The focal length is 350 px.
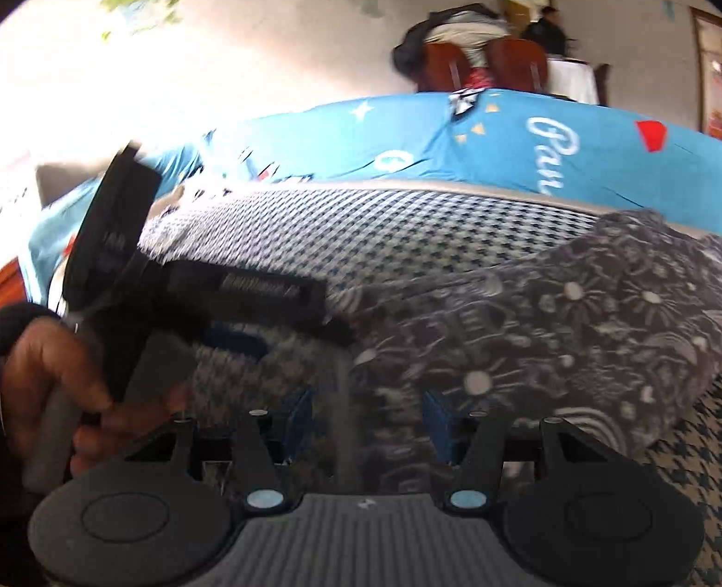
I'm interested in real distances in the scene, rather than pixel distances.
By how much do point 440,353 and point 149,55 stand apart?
1.35m

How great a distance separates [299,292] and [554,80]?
2.05 metres

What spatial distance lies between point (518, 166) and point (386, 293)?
36.4 centimetres

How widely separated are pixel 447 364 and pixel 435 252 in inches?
7.68

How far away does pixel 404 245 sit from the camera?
1.393 feet

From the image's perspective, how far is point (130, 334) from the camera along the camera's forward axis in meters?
0.14

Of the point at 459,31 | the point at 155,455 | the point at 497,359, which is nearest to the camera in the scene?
the point at 155,455

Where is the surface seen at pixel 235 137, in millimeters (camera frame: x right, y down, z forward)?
(-322, -408, 791)

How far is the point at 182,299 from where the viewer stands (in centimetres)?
14.2

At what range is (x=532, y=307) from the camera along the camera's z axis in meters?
0.25

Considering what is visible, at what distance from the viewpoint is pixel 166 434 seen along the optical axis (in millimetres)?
74

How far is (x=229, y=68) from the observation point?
107.6 centimetres

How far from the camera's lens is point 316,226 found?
51.6 centimetres

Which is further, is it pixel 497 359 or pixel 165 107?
pixel 165 107

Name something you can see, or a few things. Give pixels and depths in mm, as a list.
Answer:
- garment [571,328]: 228 mm

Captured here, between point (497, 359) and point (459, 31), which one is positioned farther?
point (459, 31)

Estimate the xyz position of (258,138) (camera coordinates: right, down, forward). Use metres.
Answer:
(-0.247, -0.377, 0.757)

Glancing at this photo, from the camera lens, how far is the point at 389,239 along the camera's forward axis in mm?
443
